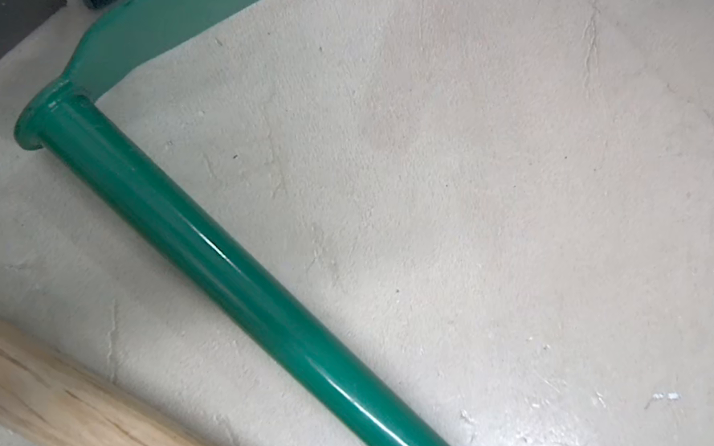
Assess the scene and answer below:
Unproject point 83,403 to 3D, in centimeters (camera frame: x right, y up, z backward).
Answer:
(-9.0, -5.6, -18.1)

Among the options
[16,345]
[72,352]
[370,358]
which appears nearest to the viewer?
[16,345]

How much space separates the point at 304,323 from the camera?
8.02 inches

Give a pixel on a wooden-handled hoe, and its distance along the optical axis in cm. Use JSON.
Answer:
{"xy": [104, 425], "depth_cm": 18.1}

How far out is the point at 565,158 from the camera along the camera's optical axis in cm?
26.5

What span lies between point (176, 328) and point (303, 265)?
55mm

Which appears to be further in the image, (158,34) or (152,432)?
(158,34)

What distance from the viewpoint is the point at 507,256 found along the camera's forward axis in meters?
0.251

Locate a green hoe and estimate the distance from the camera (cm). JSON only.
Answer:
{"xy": [254, 308], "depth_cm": 20.0}

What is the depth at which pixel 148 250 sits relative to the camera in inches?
8.49

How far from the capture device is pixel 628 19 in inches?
11.24

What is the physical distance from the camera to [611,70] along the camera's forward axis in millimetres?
279

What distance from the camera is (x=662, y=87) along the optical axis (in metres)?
0.286

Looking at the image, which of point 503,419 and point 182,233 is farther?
point 503,419

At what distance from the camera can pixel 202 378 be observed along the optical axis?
21.4 centimetres

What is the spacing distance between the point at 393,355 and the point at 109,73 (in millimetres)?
153

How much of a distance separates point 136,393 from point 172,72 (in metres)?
0.119

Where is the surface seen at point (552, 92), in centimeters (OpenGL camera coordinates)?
(9.8, 6.1, -26.8)

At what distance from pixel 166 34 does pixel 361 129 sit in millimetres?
85
